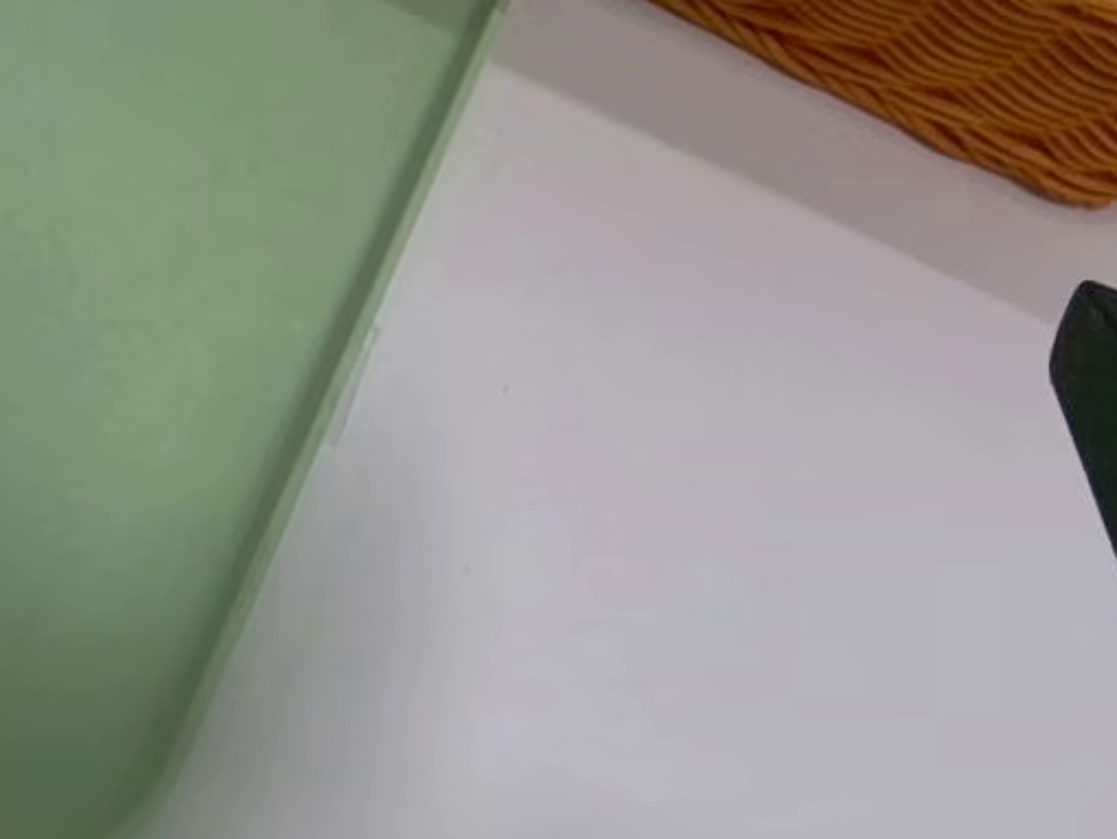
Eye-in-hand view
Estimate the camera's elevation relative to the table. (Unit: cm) 25.6 centimeters
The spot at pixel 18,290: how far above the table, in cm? 0.0 centimeters
